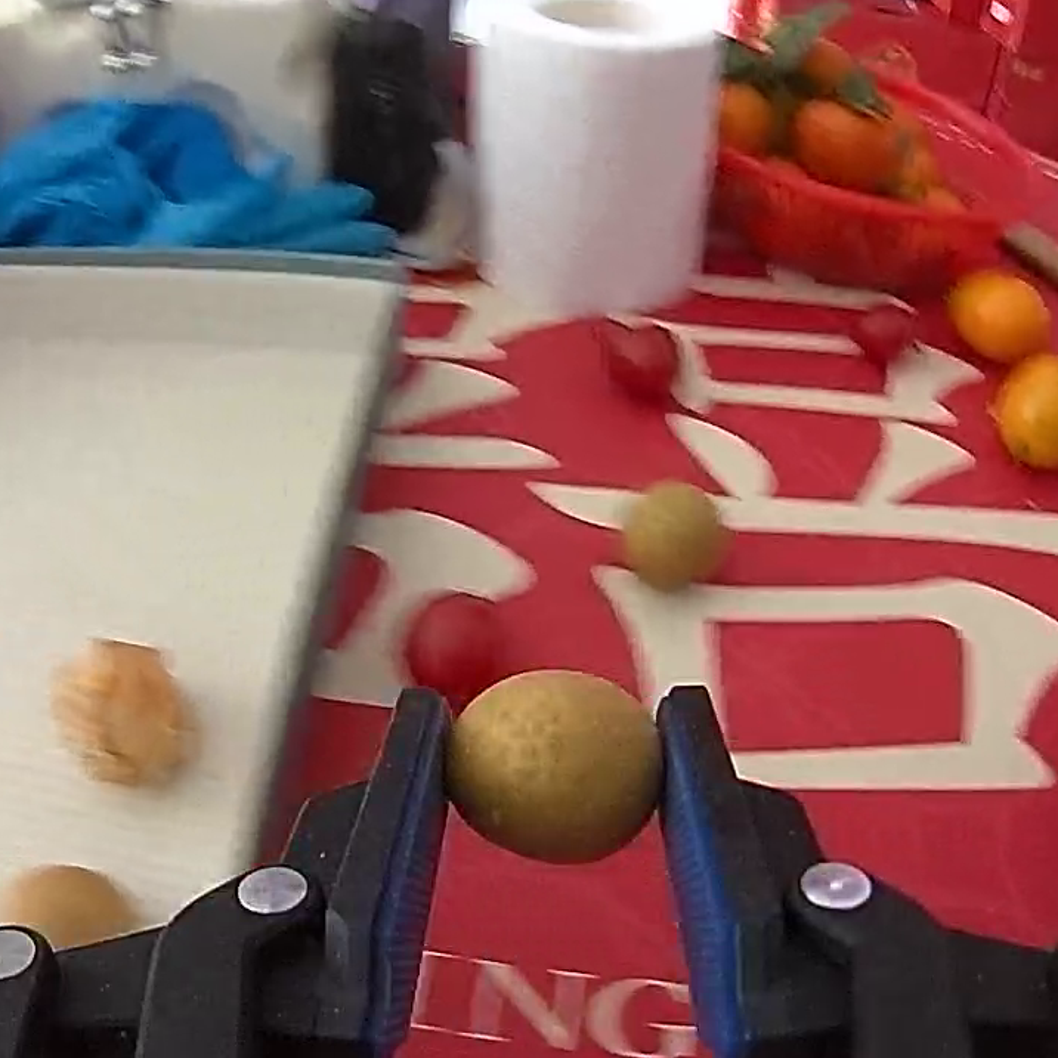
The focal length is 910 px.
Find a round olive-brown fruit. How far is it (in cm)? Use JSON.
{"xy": [557, 757], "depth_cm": 10.3}
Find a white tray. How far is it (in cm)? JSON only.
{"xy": [8, 463], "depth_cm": 24.0}
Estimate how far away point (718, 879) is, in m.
0.080
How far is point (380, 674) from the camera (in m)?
0.205
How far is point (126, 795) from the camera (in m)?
0.175
